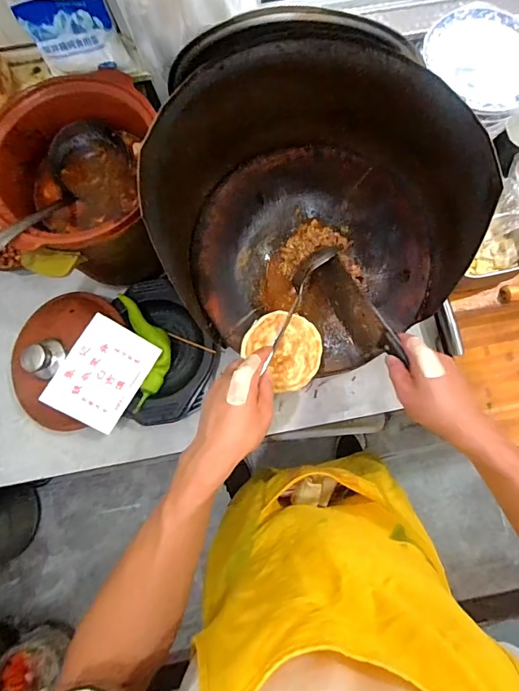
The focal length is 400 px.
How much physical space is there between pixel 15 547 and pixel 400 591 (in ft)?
5.62

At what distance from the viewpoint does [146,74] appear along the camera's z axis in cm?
55.7

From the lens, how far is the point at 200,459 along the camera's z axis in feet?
1.42

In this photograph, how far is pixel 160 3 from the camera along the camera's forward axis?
1.352ft

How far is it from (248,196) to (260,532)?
1.648 feet

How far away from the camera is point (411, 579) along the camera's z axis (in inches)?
15.35

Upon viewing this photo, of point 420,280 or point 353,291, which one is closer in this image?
point 353,291

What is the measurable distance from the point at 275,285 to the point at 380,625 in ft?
1.53

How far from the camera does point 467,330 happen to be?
653mm

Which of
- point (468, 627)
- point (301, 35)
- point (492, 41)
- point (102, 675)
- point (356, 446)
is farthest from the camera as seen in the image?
point (356, 446)

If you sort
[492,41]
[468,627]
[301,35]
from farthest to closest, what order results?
1. [492,41]
2. [301,35]
3. [468,627]

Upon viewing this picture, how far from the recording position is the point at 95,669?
37.6 cm

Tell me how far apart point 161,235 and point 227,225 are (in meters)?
0.10

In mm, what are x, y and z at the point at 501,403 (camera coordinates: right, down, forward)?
(393, 92, 631)

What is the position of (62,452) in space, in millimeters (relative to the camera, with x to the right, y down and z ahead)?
(-325, 174, 718)

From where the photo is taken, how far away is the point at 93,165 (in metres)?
0.61

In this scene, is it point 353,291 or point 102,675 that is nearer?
point 102,675

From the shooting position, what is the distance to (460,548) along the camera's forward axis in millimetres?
1360

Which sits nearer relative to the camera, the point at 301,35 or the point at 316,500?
the point at 301,35

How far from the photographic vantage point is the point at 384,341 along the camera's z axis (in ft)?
1.71

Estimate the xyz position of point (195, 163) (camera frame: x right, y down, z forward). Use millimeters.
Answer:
(-98, -284, 615)

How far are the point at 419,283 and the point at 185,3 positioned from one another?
0.47 meters

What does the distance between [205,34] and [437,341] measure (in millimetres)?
555
